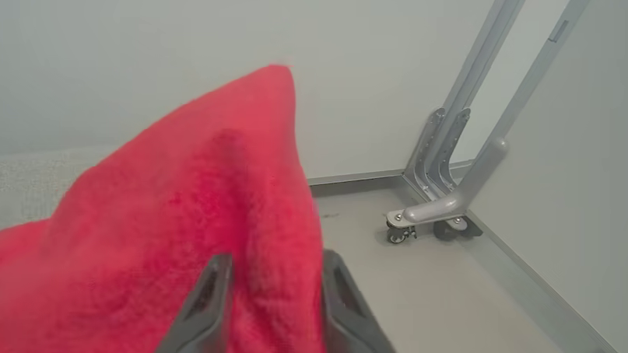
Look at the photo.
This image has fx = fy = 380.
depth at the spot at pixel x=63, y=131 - 544 mm.
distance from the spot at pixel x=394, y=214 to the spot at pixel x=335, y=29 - 373 mm.
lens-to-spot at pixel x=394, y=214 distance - 812 mm.
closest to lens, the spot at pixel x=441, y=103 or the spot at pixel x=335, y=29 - The spot at pixel x=335, y=29.
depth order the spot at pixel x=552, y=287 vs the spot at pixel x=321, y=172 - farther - The spot at pixel x=321, y=172.
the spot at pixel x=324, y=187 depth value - 916 mm.
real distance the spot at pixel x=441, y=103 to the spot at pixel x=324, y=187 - 308 mm.
